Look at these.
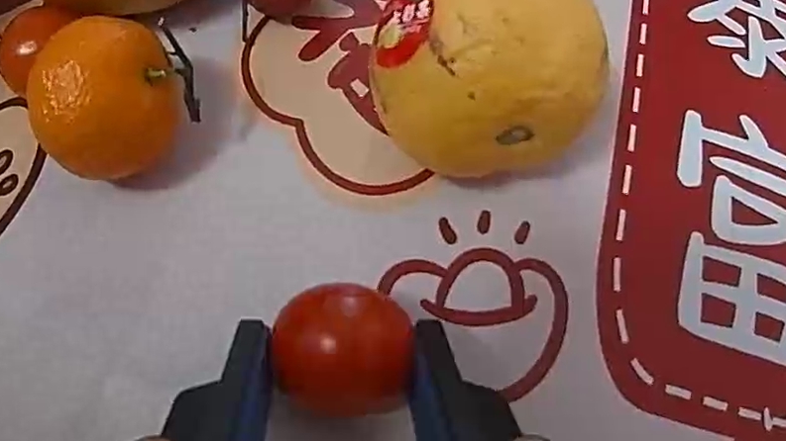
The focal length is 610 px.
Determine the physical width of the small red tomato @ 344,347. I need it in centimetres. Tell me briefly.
Around 2.7 centimeters across.

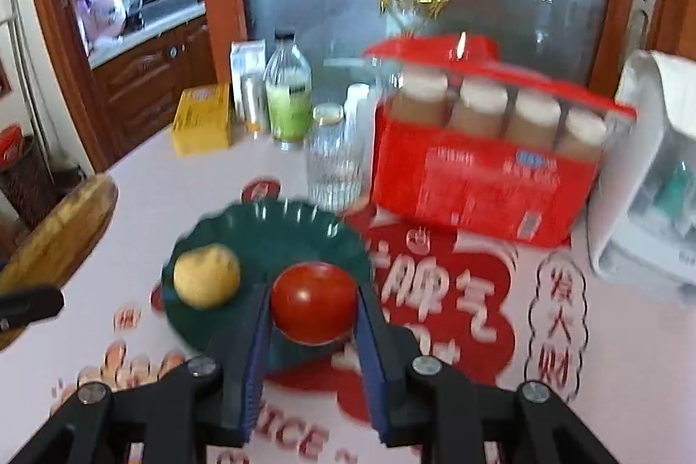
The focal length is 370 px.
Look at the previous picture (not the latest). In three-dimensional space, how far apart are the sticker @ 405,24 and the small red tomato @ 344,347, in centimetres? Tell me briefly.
Just about 6.4 centimeters.

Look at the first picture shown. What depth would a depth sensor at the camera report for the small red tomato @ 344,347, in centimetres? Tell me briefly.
I'd say 10.6 centimeters.

